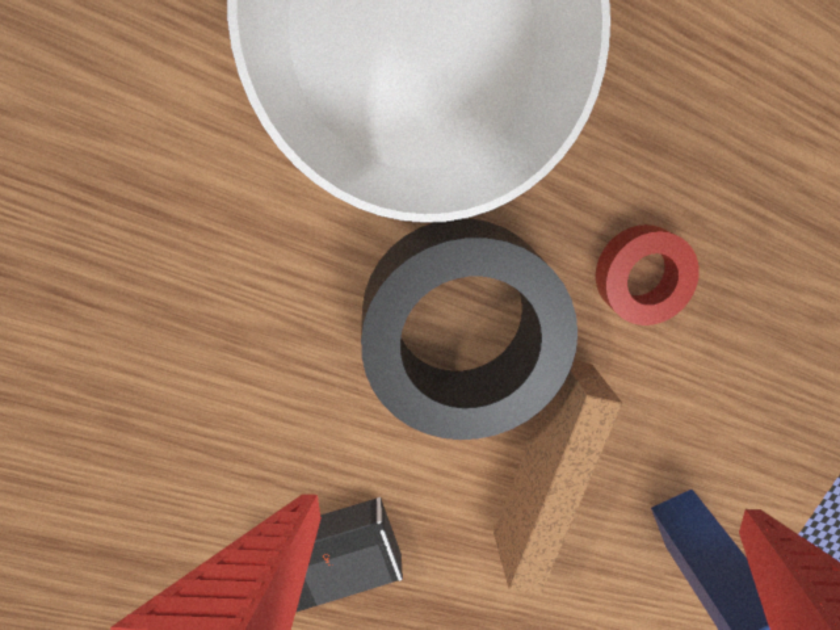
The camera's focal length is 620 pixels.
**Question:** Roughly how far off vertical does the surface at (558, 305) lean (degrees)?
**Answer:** roughly 90 degrees

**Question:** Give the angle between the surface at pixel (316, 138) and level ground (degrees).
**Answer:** roughly 75 degrees

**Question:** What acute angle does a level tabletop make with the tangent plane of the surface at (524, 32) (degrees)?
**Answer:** roughly 0 degrees

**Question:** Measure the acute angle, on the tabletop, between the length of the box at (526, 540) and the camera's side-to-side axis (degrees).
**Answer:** roughly 74 degrees

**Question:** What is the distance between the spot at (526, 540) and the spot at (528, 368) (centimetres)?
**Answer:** roughly 11.1cm

